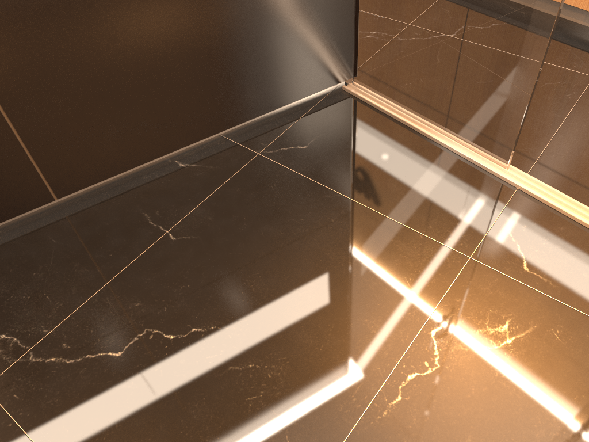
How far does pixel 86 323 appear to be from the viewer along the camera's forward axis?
1.75 metres

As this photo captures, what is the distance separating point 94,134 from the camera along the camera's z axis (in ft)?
6.50

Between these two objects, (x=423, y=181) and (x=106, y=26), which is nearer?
(x=106, y=26)

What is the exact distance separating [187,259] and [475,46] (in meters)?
1.32

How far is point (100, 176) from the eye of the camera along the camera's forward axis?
2120 millimetres

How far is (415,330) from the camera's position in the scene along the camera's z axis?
5.39 ft

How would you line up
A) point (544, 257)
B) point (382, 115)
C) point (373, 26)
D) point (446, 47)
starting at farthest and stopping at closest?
point (382, 115) > point (373, 26) > point (446, 47) > point (544, 257)

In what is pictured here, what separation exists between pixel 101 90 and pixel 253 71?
634 mm

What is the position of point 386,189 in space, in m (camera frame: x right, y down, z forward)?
(0.37, -0.13, 2.07)

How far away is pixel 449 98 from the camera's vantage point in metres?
2.09

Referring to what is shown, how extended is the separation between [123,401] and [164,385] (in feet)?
0.42

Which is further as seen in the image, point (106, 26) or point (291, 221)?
point (291, 221)

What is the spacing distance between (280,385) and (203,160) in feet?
3.63

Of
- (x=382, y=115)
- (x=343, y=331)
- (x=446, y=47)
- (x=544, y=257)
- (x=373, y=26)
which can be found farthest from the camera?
(x=382, y=115)

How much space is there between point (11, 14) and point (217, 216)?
0.96 m

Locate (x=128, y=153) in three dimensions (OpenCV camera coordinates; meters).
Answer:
(-0.69, -0.28, 2.12)

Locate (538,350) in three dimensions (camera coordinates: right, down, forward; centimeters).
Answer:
(75, 40, 157)

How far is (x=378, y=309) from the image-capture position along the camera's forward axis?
170cm

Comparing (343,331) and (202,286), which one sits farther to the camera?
(202,286)

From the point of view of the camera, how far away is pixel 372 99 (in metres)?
2.45

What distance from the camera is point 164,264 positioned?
1893 millimetres

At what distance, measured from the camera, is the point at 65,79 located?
179 centimetres

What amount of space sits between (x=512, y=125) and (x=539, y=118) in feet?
1.53
